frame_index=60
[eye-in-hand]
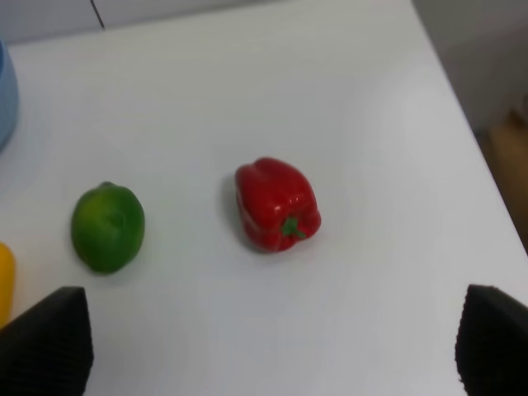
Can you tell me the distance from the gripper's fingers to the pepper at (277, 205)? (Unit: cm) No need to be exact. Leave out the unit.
31

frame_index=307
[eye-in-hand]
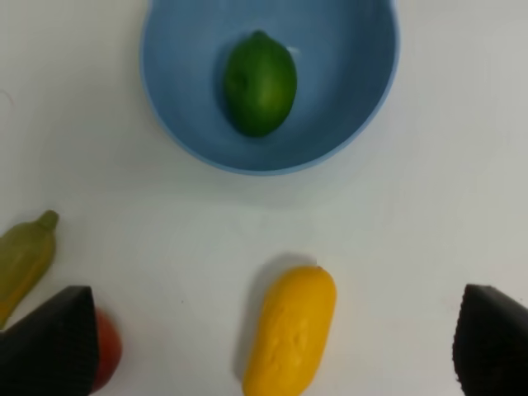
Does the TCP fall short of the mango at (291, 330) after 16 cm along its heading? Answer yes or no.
Yes.

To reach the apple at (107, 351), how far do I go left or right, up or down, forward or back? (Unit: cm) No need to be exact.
13 left, 19 down and 22 forward

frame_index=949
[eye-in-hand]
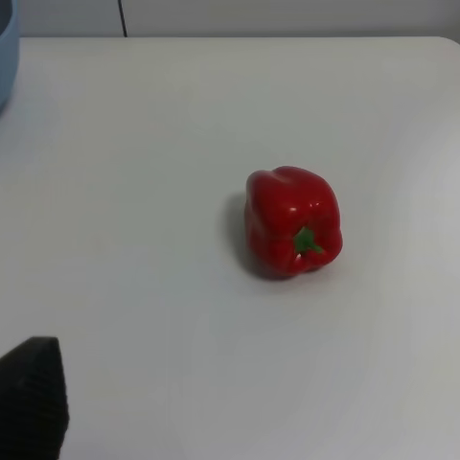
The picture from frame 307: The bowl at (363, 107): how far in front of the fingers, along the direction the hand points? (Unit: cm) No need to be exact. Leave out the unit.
26

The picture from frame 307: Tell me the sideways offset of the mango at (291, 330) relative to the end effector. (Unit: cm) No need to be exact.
2 right

